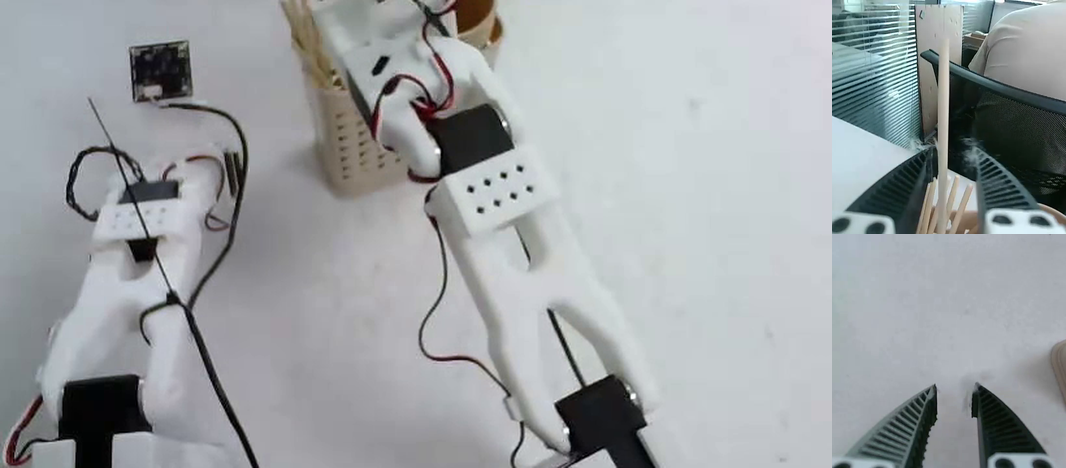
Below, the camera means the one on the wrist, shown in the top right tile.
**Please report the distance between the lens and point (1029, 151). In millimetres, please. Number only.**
583

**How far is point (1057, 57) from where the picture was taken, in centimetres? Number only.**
56.6

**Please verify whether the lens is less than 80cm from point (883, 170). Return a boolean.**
true

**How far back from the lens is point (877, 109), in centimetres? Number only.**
100.4

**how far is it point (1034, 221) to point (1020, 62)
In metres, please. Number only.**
0.590

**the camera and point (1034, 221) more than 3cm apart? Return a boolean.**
true

